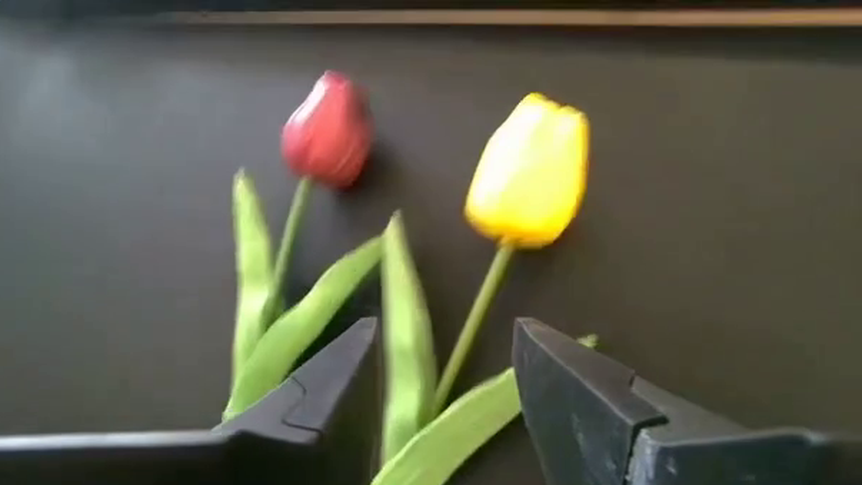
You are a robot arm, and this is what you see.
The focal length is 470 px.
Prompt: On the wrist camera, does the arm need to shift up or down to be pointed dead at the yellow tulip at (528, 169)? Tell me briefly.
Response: Up, as the camera sees it.

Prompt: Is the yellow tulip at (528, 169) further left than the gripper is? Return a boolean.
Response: False

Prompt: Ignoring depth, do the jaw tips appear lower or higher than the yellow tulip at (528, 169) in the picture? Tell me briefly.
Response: The jaw tips are lower in the picture.

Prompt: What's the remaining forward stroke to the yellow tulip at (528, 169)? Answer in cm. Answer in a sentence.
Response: It's 5.4 centimetres.

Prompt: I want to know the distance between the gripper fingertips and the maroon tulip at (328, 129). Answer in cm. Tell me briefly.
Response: About 11.1 centimetres straight-line.

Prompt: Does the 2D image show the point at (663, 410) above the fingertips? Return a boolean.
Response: False.

